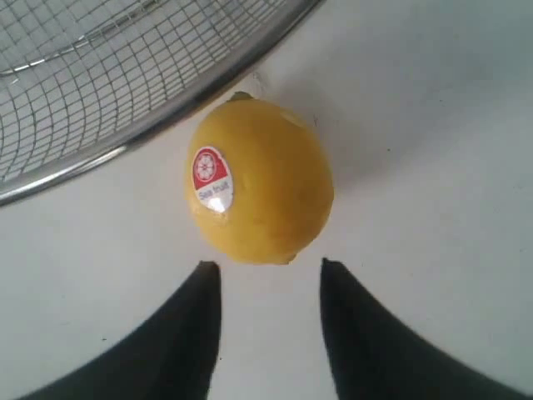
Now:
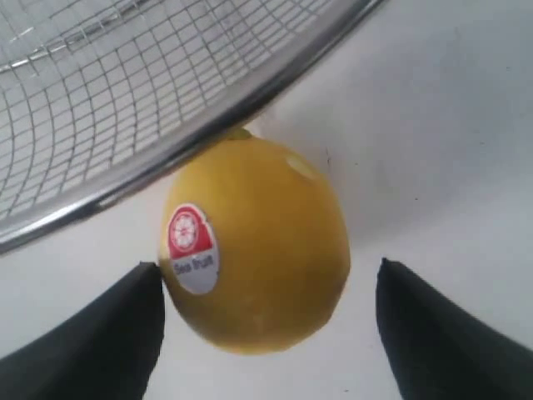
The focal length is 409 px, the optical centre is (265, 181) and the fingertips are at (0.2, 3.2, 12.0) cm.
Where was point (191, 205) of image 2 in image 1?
[210, 147]
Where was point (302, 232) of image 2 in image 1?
[295, 163]
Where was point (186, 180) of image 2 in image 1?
[203, 129]
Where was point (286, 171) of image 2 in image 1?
[280, 121]
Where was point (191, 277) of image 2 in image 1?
[212, 199]
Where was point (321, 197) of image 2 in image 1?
[308, 138]
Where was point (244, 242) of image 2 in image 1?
[251, 170]
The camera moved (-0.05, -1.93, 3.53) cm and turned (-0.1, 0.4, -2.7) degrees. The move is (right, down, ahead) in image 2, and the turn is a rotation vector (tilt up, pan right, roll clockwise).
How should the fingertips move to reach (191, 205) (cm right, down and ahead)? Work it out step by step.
Same point in image 1: (210, 147)
Lens distortion: small
Without the rotation = (210, 147) rotated by (0.1, -0.4, 2.7) degrees = (209, 144)
Disparity in y = 144 - 205 = -61 px
Pixels from centre = 144 - 181 = -37 px
Depth = (focal length · move down - pixels from centre · move ahead) / disparity = (409 · (-1.93) - (-37) · 3.53) / (-61) = (-789.37 - (-130.61)) / (-61) = -658.76 / (-61) = 10.8 cm
Right of the camera = (x - centre x) · depth / focal length = (191 - 265) · 10.8 / 409 = -2.0 cm
Down from the camera = (y - centre y) · depth / focal length = (205 - 181) · 10.8 / 409 = 0.6 cm
From the fingertips = (right, down, depth) - fingertips = (-2.0, 0.6, 10.8) - (0.2, 3.2, 12.0) = (-2.2, -2.6, -1.2) cm
Between the fingers? no
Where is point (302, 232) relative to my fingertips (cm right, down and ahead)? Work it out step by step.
Same point in image 1: (295, 163)
Lens distortion: small
Without the rotation = (295, 163) rotated by (0.1, -0.4, 2.7) degrees = (293, 164)
Disparity in y = 164 - 232 = -68 px
Pixels from centre = 164 - 181 = -17 px
Depth = (focal length · move down - pixels from centre · move ahead) / disparity = (409 · (-1.93) - (-17) · 3.53) / (-68) = (-789.37 - (-60.01)) / (-68) = -729.36 / (-68) = 10.7 cm
Right of the camera = (x - centre x) · depth / focal length = (302 - 265) · 10.7 / 409 = 1.0 cm
Down from the camera = (y - centre y) · depth / focal length = (232 - 181) · 10.7 / 409 = 1.3 cm
From the fingertips = (right, down, depth) - fingertips = (1.0, 1.3, 10.7) - (0.2, 3.2, 12.0) = (0.8, -1.9, -1.3) cm
Between the fingers? no
